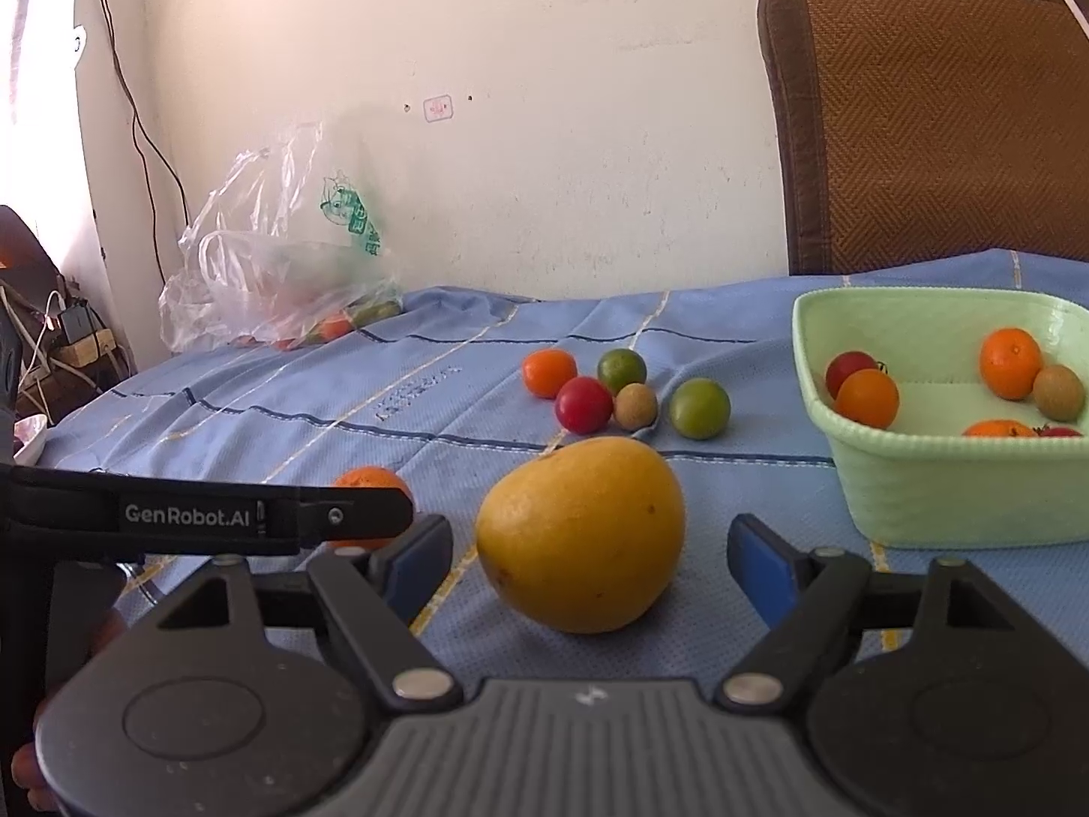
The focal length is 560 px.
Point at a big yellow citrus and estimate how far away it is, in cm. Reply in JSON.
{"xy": [582, 533], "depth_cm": 12.4}
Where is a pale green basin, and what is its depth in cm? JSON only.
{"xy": [998, 503], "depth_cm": 13.8}
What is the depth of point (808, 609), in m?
0.07
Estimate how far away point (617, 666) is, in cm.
14.8
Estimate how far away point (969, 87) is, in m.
0.31
